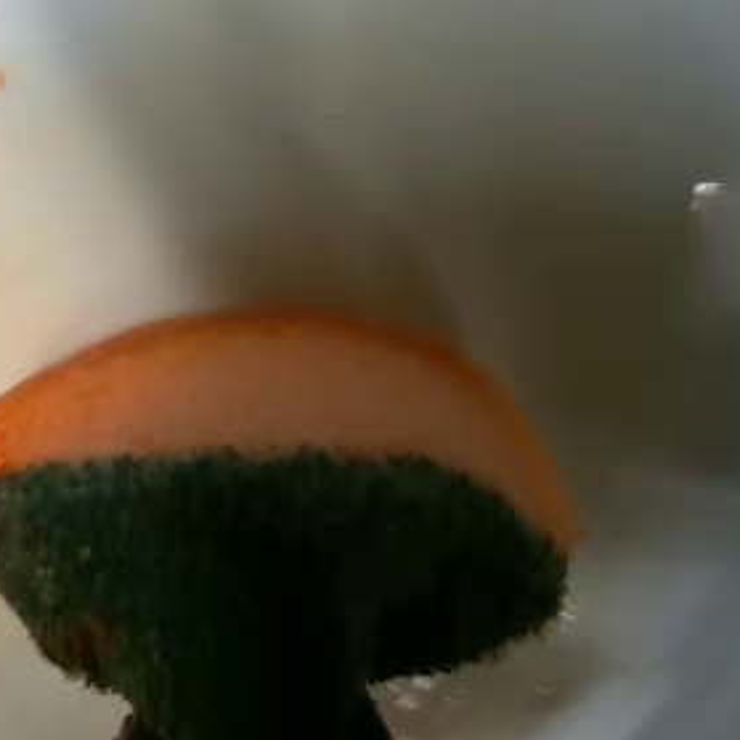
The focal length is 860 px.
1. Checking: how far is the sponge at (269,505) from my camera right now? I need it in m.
0.074 metres.
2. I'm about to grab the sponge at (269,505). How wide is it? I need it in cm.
5.2 centimetres.
